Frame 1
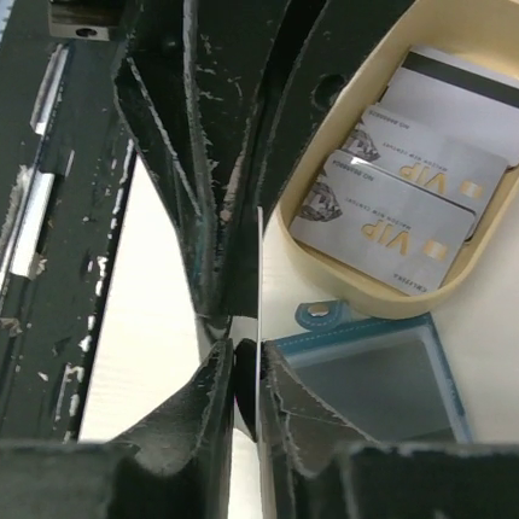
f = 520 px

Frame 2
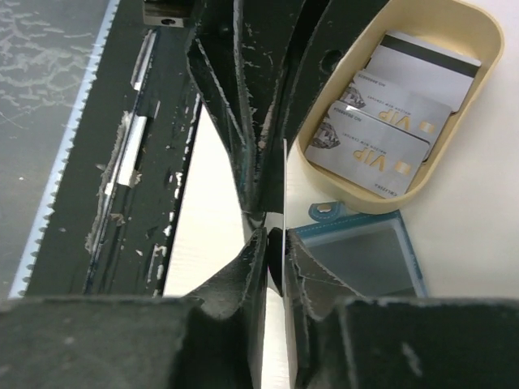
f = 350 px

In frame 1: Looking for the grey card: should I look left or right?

right

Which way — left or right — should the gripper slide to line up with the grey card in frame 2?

right

